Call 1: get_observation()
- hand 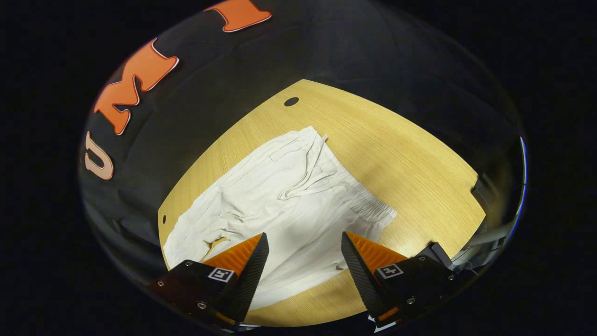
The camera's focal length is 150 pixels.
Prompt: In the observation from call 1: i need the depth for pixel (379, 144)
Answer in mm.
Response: 246

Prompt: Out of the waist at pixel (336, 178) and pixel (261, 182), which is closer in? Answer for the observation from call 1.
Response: waist at pixel (336, 178)

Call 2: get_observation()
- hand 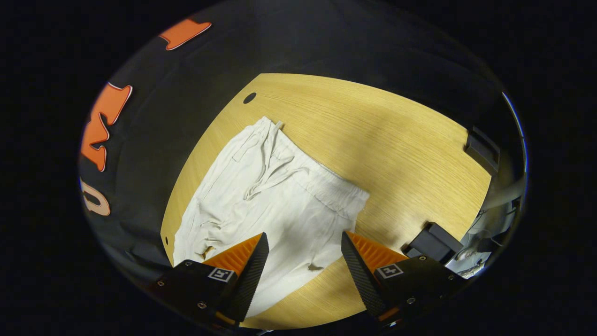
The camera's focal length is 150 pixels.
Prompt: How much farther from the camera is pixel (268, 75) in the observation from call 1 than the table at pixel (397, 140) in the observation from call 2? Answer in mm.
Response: 276

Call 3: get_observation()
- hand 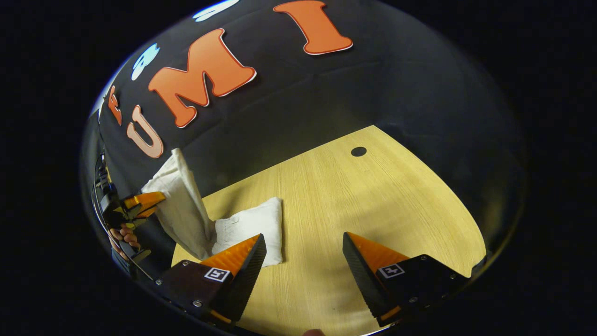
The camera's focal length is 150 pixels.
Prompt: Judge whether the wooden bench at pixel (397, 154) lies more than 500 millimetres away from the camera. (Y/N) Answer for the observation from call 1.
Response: N

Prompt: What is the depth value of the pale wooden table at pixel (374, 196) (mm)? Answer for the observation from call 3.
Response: 314

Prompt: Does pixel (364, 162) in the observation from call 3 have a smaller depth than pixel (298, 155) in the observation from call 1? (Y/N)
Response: N

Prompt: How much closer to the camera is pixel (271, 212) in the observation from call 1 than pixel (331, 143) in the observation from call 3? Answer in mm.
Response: 347

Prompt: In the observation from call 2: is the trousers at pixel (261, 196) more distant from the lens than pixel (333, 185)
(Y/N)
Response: Y

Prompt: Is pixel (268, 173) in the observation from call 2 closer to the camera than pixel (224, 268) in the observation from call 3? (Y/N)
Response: N

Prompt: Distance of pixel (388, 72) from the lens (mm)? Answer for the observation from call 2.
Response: 446

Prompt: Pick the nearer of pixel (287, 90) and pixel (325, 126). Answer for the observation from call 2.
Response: pixel (325, 126)

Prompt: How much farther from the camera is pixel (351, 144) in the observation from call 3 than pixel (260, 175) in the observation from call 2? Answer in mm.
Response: 296

